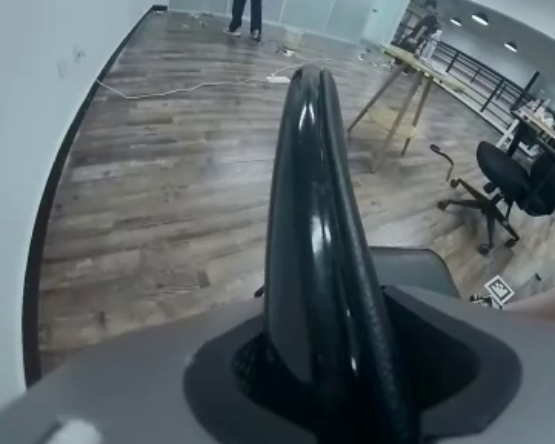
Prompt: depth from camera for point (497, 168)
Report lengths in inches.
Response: 32.9 inches or so.

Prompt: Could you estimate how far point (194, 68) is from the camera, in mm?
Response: The depth is 1762 millimeters.

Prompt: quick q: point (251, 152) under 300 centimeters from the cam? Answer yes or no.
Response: yes

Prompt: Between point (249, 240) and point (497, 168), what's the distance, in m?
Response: They're about 1.283 meters apart.

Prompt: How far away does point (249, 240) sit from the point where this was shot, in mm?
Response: About 951 millimeters from the camera.

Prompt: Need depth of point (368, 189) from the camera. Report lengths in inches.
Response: About 48.6 inches.

